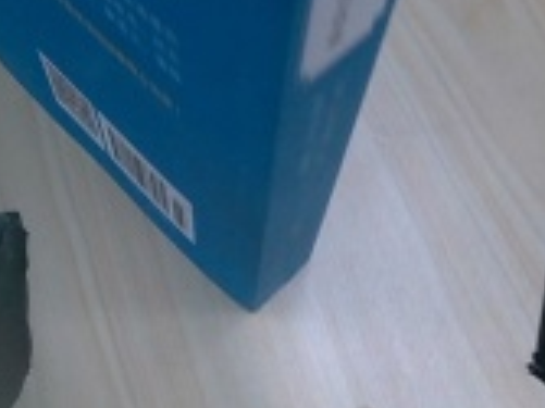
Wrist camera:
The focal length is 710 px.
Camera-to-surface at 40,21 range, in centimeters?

Approx. 18.5 cm

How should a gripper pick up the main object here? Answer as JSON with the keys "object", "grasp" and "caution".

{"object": "blue box-shaped item", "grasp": "close the jaws on two opposite flat sides", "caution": "use moderate force so the sides and corners are not crushed"}

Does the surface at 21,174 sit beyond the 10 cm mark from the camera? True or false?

True

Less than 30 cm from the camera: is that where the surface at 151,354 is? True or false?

True

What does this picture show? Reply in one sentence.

A blue, box-shaped item with a printed barcode stands on a pale wood-grain surface, with dark gripper parts at the left and right edges.

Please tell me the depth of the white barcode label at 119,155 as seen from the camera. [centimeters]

Approx. 20.9 cm

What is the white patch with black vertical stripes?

It is a barcode.

